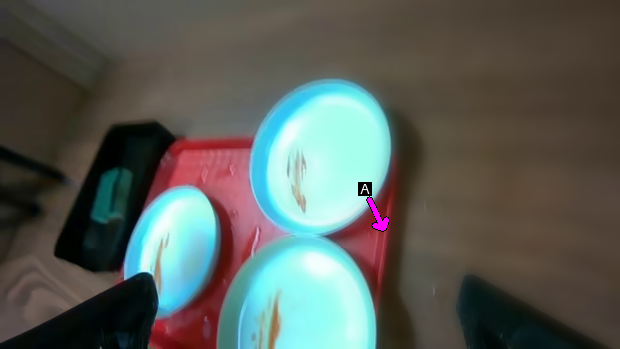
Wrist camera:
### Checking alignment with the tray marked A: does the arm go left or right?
right

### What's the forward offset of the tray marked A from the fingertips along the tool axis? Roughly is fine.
193 mm

